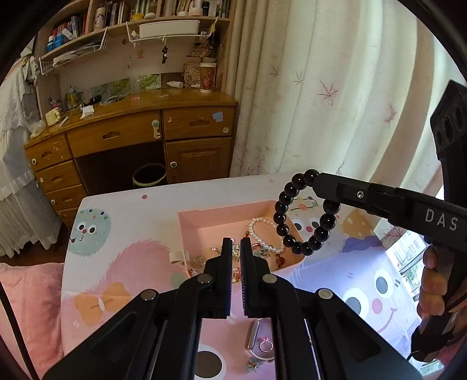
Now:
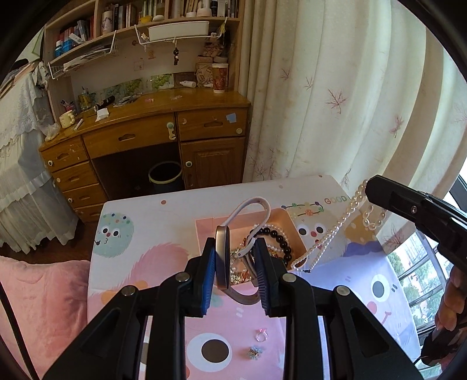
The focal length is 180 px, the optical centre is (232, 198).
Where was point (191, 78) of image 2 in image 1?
[178, 78]
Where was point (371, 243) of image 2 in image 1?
[369, 238]
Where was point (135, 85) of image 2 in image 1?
[122, 85]
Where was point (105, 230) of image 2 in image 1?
[81, 226]
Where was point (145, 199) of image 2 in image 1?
[125, 194]
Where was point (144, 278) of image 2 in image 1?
[120, 279]
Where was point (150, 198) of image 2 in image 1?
[131, 193]
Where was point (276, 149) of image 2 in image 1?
[264, 146]
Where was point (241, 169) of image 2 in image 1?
[227, 170]
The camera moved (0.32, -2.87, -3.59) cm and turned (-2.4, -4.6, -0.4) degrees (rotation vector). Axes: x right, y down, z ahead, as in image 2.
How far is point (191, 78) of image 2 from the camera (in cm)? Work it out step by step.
Match in image 1: (178, 78)
Lens distortion: too large to triangulate
Estimated depth: about 100.5 cm
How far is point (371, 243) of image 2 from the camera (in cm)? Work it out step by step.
Match in image 1: (369, 238)
Lens distortion: too large to triangulate
Estimated depth: about 33.6 cm
